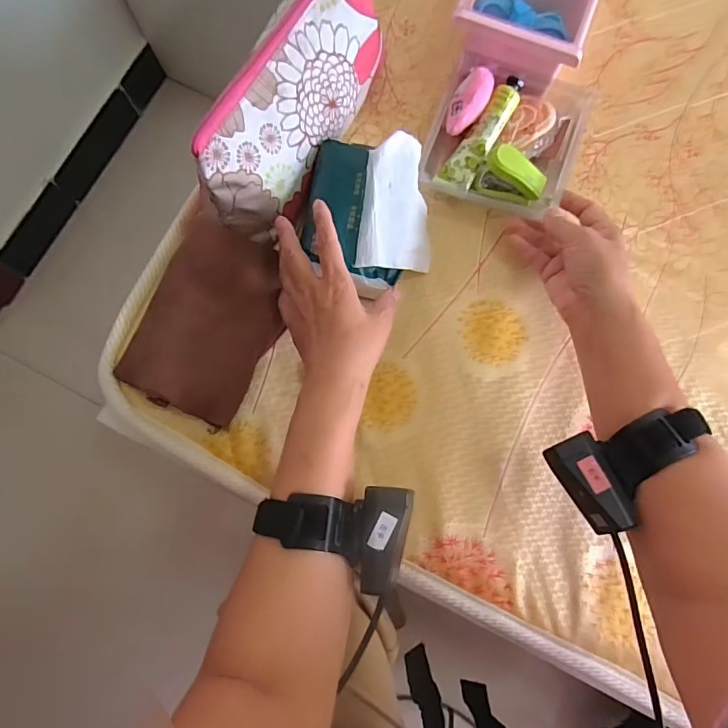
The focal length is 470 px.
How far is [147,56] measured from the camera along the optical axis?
90.9 centimetres

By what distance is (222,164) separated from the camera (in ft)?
1.19

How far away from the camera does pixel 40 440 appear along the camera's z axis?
3.211 ft

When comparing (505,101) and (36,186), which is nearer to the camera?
(505,101)

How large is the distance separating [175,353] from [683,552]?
0.38 m

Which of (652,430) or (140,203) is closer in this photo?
(652,430)

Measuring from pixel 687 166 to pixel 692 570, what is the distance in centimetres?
39.4

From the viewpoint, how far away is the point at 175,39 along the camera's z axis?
921mm

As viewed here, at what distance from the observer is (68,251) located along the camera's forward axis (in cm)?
93.1

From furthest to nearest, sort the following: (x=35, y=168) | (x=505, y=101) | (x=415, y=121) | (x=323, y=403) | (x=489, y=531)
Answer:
(x=35, y=168) > (x=415, y=121) > (x=505, y=101) > (x=489, y=531) > (x=323, y=403)

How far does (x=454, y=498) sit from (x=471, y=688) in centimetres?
34.1

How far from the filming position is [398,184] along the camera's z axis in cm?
40.3

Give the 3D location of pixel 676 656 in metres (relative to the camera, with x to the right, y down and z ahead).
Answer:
(0.192, 0.180, 0.280)

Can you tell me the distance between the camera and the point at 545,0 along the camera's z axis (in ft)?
1.47

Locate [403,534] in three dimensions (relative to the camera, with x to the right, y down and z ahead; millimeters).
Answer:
(28, 117, 319)

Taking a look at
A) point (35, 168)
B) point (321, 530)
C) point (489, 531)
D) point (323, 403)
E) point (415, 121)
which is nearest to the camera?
point (321, 530)

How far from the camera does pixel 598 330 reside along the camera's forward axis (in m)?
0.36

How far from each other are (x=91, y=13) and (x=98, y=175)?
25.6 cm

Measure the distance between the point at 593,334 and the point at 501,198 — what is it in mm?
177

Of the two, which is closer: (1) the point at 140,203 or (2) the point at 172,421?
(2) the point at 172,421

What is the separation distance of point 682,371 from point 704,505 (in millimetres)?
181

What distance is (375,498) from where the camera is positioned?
0.32 meters

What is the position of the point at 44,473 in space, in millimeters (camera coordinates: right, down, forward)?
(-678, 236, 1022)
